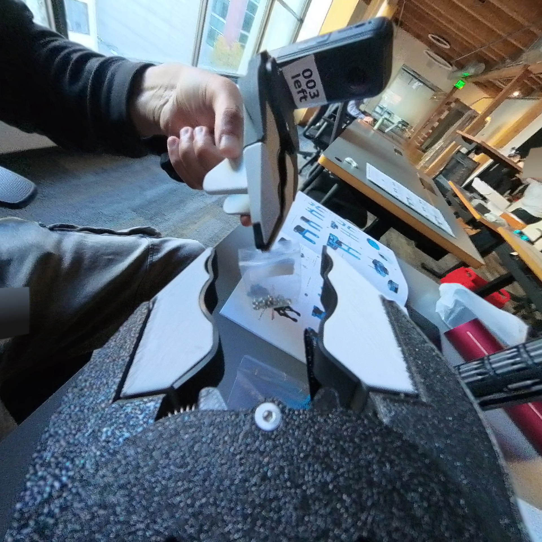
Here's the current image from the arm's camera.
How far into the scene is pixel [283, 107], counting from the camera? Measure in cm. It's about 18.1cm away.
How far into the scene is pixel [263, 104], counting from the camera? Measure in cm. It's about 15.0cm away.
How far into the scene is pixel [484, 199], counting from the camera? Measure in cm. It's about 253.9cm away.
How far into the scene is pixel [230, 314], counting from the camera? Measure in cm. It's about 26.6cm away.
